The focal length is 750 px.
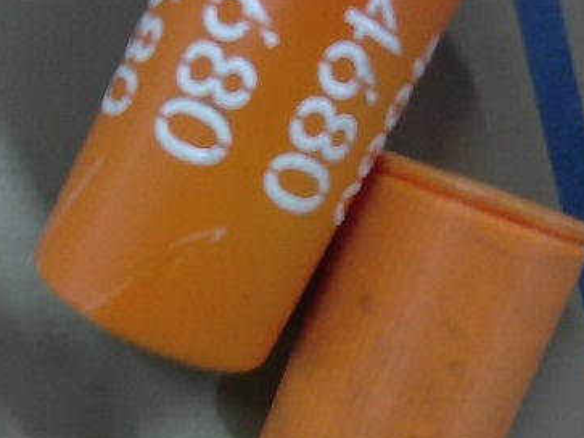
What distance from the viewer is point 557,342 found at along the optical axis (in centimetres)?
17.9

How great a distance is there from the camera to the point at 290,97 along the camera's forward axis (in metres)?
0.113

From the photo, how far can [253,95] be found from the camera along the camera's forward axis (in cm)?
11.3

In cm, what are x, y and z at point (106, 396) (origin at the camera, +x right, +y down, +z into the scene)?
(-4.1, 3.9, 16.3)

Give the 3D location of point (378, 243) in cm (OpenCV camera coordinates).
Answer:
(1.5, 0.4, 13.3)

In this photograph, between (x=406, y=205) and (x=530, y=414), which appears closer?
(x=406, y=205)

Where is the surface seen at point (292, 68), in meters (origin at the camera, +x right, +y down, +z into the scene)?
(0.000, -0.022, 0.113)

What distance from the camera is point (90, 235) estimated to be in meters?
0.119

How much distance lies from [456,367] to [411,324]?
11mm

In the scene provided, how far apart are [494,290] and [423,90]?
0.053 m

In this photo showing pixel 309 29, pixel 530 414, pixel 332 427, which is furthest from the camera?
pixel 530 414

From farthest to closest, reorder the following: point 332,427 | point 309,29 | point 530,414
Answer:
1. point 530,414
2. point 332,427
3. point 309,29

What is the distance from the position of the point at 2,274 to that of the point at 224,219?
6.4 centimetres

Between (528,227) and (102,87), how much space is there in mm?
86

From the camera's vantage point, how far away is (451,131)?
164 mm

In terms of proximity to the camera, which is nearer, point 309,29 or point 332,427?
point 309,29

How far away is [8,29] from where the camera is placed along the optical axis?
14.6 centimetres

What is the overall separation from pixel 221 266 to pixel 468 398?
0.050m

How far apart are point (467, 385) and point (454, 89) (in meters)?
0.066

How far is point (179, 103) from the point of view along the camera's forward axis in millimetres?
114

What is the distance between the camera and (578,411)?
0.183 metres

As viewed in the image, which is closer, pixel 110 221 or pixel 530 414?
pixel 110 221

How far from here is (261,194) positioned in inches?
4.56
